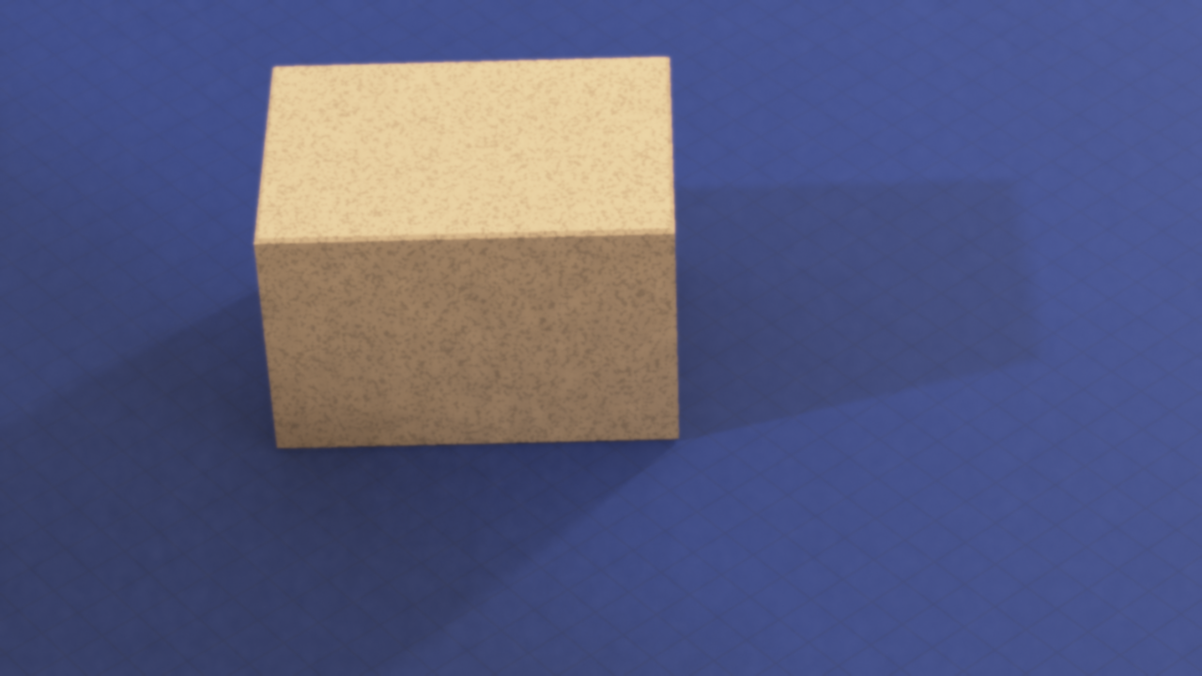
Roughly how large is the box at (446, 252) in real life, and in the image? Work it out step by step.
Real size ≈ 8.4 cm
Opposite edges: (256, 257), (674, 247)
Size in pixels = √((674 - 256)² + (257 - 247)²) = 418 px
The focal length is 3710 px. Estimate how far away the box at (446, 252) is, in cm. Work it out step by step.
Depth = focal length · real size / size in pixels = 3710 · 8.4 / 418 = 74.6 cm
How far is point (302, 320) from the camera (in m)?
0.75
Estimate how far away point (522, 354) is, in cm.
75.7
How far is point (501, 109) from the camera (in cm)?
76.9
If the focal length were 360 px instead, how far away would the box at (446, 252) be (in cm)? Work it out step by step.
Depth = focal length · real size / size in pixels = 360 · 8.4 / 418 = 7.2 cm
